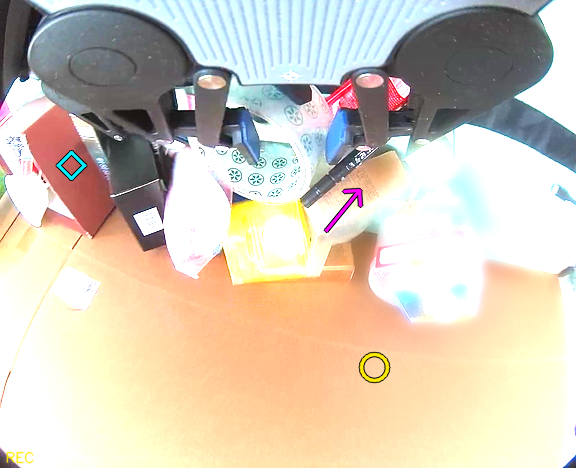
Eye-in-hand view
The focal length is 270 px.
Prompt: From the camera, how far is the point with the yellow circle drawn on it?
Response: approx. 195 millimeters

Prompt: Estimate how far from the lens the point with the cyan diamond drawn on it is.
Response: approx. 240 millimeters

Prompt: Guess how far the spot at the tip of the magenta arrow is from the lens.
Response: approx. 187 millimeters

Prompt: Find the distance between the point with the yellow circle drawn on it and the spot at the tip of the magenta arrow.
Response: approx. 148 millimeters

